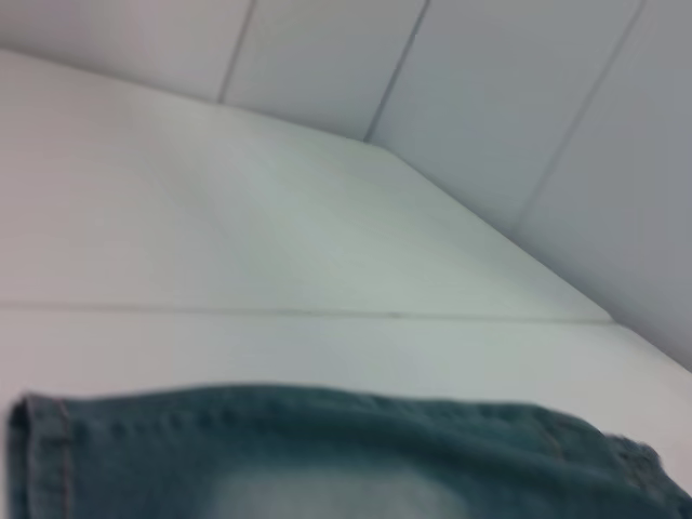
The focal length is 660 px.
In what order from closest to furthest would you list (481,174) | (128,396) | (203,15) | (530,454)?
1. (128,396)
2. (530,454)
3. (203,15)
4. (481,174)

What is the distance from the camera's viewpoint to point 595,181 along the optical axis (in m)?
1.054

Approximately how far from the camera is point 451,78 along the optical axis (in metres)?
1.261

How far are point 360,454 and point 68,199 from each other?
348 millimetres

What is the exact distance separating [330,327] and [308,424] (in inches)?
6.72

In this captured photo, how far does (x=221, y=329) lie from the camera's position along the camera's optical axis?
49.5 centimetres

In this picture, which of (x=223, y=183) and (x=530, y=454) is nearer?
(x=530, y=454)

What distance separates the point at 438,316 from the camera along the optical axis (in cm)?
69.1

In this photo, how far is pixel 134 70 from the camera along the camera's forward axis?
3.139 ft

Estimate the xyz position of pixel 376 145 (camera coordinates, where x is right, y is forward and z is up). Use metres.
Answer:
(0.079, 1.379, 0.246)

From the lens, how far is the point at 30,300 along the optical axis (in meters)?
0.433

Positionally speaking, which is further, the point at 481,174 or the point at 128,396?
the point at 481,174

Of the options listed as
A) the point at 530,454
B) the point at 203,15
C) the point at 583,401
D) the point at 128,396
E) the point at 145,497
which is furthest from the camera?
the point at 203,15

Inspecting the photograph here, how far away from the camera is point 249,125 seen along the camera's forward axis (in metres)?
1.070

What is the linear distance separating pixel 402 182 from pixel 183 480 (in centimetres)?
88.8

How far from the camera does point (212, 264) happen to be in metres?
0.582

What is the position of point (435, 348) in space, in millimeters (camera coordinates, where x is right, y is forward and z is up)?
(91, 619, -81)

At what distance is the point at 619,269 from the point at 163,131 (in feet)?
2.295

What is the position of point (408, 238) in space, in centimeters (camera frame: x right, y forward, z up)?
(9.4, 89.0, 3.3)

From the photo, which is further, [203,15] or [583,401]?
[203,15]

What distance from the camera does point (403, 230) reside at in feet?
2.997

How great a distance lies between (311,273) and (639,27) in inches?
27.88

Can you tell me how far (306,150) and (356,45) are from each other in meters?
0.233
